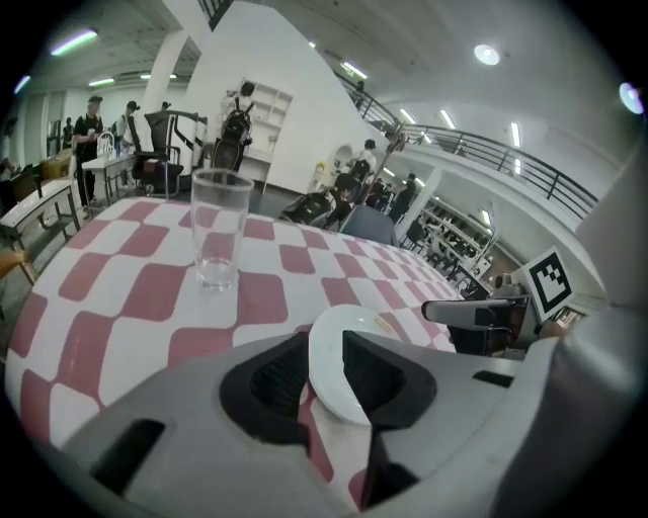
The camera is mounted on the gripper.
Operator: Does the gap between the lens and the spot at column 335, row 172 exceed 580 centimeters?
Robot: No
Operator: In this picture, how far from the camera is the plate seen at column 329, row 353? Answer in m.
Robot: About 0.164 meters
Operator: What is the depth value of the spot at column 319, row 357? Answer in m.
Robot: About 0.152 meters
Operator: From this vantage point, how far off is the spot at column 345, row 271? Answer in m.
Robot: About 0.332 meters
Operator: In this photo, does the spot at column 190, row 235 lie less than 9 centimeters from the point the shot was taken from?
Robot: No
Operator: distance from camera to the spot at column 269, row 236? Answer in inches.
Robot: About 12.4 inches
